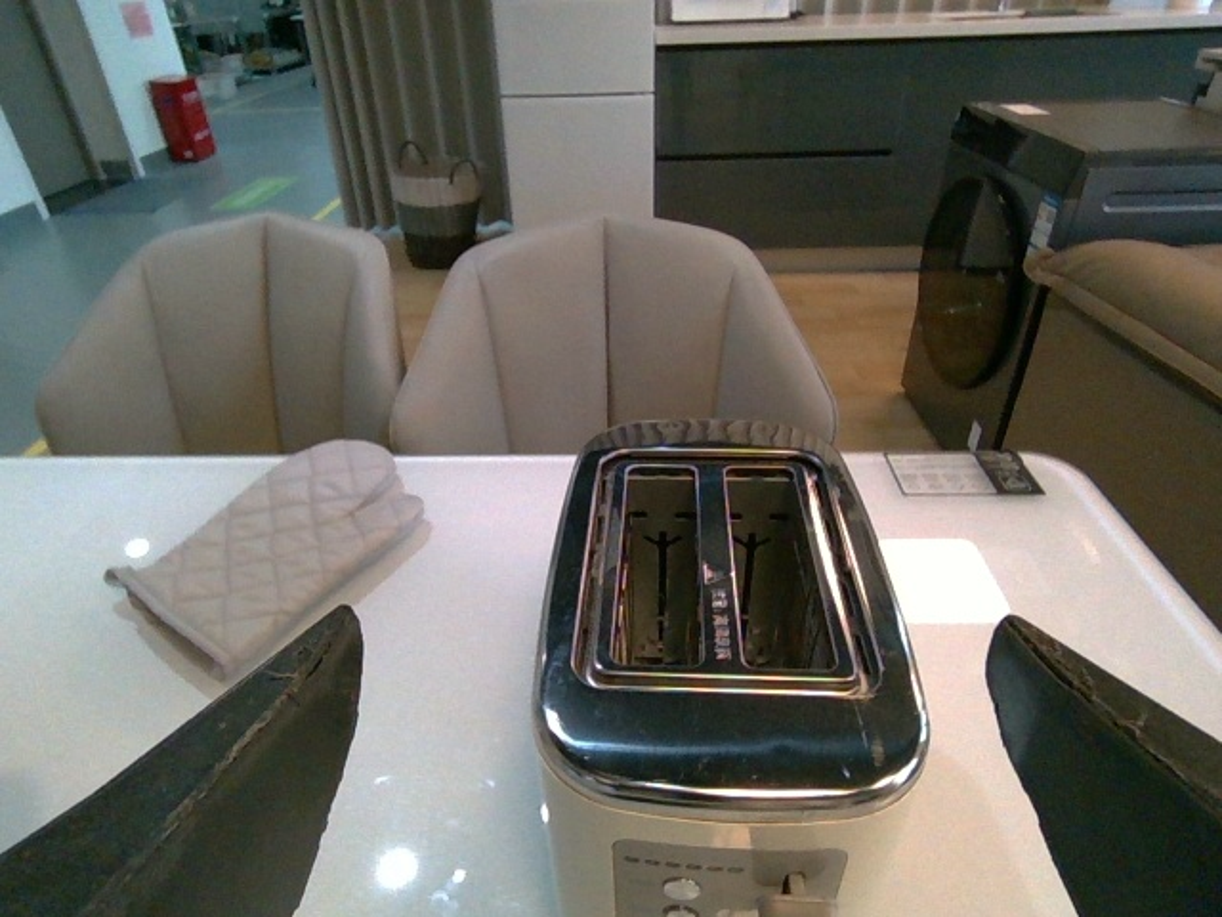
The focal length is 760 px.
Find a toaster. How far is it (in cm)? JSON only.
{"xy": [732, 721], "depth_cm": 27.6}
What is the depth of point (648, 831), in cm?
26.9
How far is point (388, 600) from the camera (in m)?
0.620
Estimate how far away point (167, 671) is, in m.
0.559
